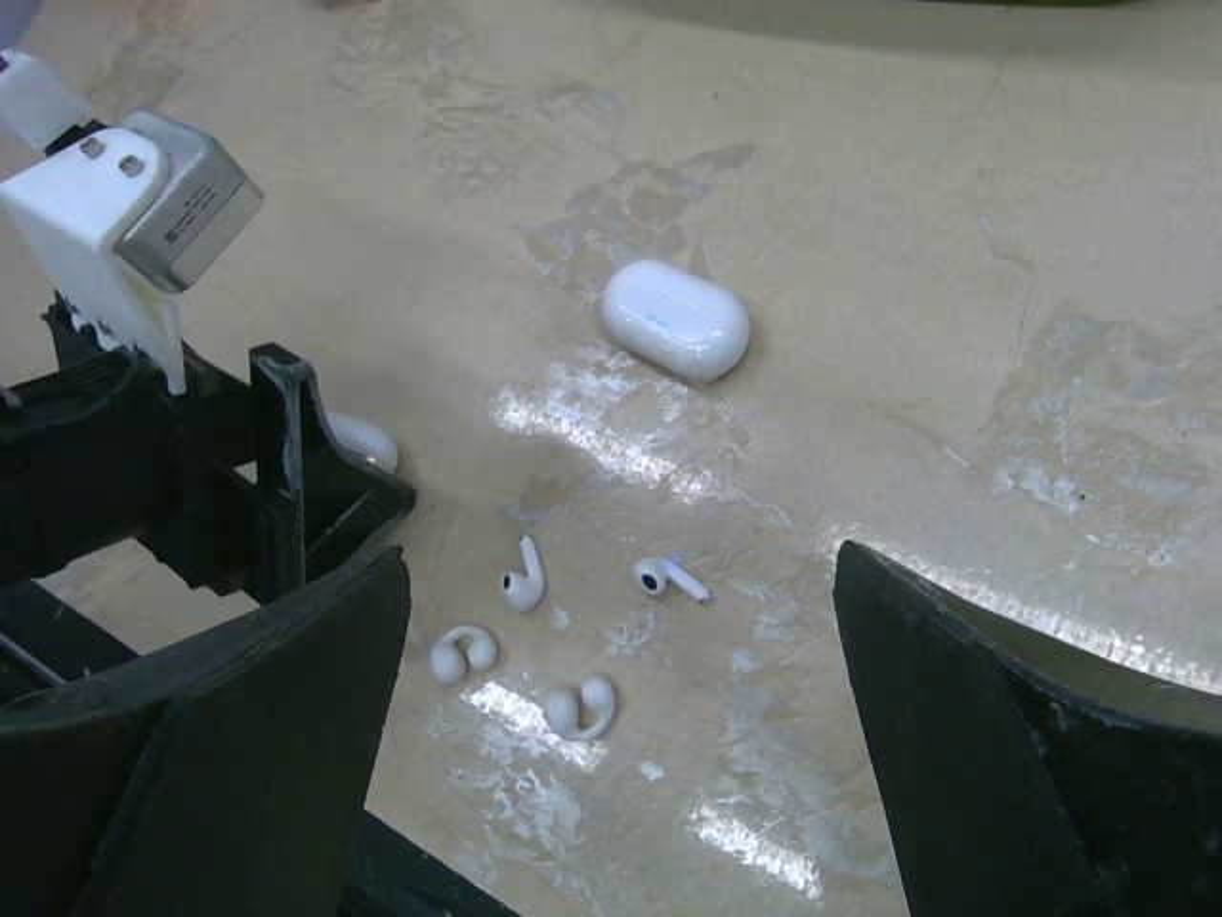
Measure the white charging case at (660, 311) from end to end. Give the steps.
Real span: about 6.6 cm
Endpoints: (607, 285), (743, 353)
Span in pixels = sqrt((743 - 607)^2 + (353 - 285)^2) = 152 px
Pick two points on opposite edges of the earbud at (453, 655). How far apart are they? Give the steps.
Real span: about 2.8 cm
Endpoints: (430, 666), (493, 638)
Span in pixels = sqrt((493 - 430)^2 + (666 - 638)^2) = 69 px
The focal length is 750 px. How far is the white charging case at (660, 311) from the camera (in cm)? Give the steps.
Distance from the camera = focal length * real span / span in pixels = 750 * 6.6 / 152 = 32.6 cm
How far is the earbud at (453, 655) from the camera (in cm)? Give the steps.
Distance from the camera = focal length * real span / span in pixels = 750 * 2.8 / 69 = 30.4 cm
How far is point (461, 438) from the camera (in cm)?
34.8
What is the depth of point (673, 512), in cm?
30.9
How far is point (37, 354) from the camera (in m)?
0.452
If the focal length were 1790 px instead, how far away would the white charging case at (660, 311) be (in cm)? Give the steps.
Distance from the camera = focal length * real span / span in pixels = 1790 * 6.6 / 152 = 77.7 cm
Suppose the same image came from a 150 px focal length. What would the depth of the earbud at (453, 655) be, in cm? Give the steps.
Distance from the camera = focal length * real span / span in pixels = 150 * 2.8 / 69 = 6.1 cm
